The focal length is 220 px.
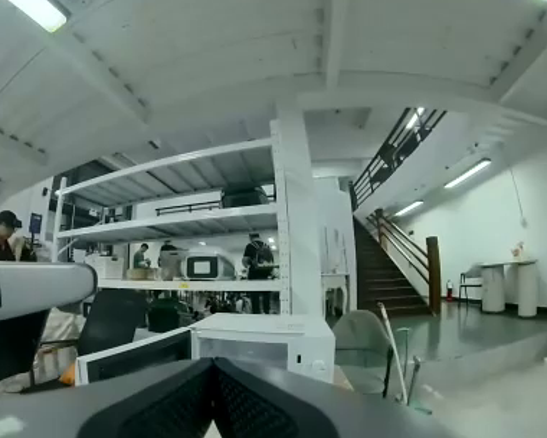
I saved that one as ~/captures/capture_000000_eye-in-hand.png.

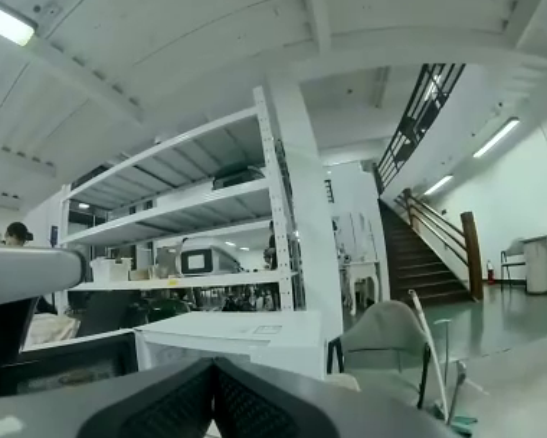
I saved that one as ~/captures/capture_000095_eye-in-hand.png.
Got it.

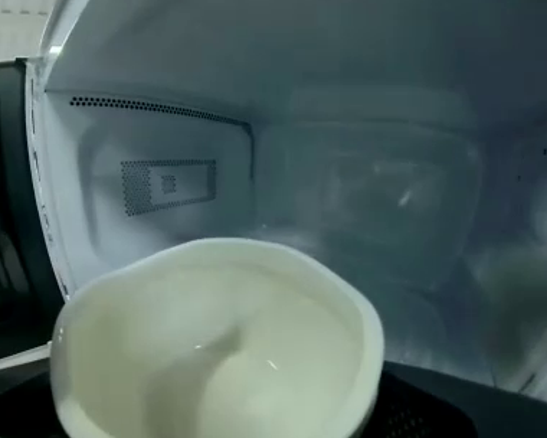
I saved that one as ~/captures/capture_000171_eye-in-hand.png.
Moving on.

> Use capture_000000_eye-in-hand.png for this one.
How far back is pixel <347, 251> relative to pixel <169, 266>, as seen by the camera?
Around 210 cm.
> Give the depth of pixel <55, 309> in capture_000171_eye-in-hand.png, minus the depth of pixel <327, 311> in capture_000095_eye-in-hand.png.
-109 cm.
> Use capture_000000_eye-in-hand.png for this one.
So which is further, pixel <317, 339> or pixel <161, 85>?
Pixel <161, 85>.
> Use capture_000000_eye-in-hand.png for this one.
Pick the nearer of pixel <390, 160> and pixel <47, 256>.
Pixel <47, 256>.
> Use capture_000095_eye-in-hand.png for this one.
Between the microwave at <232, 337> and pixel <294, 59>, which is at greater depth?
Pixel <294, 59>.
